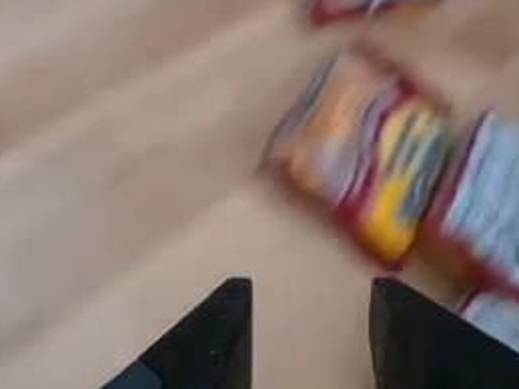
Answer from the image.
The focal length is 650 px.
[request] Determine whether the packet seen at (x=359, y=143) is wider than 140 mm.
[reply] Nope.
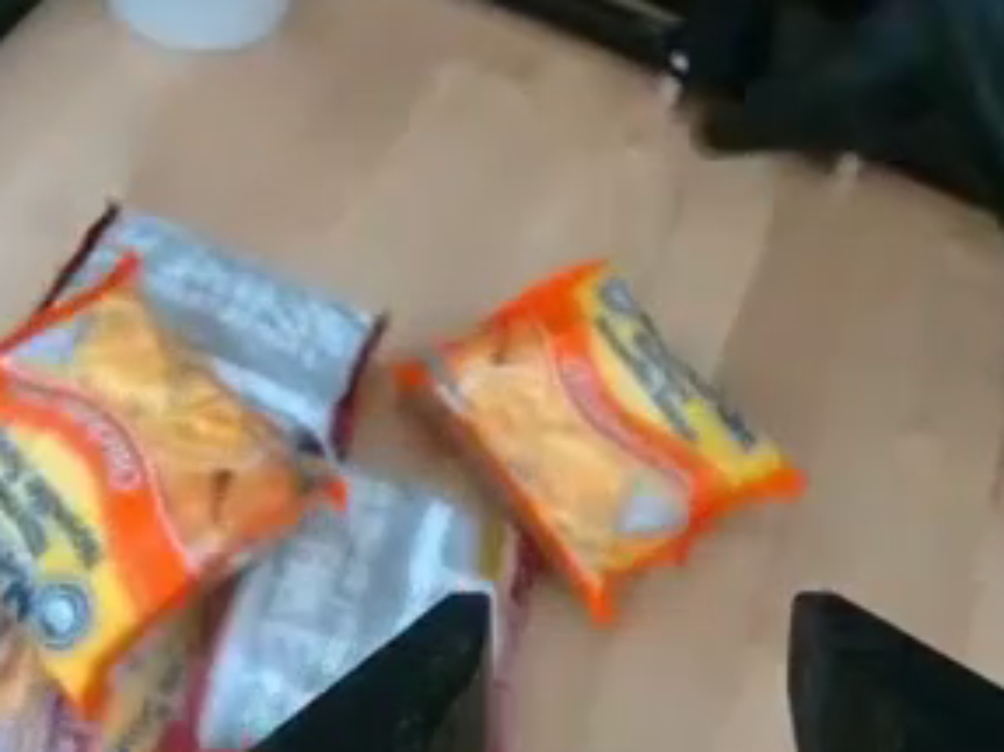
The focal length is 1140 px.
[request] Determine whether the crinkly orange packet seen at (x=617, y=449) is wider than 80 mm.
[reply] Yep.
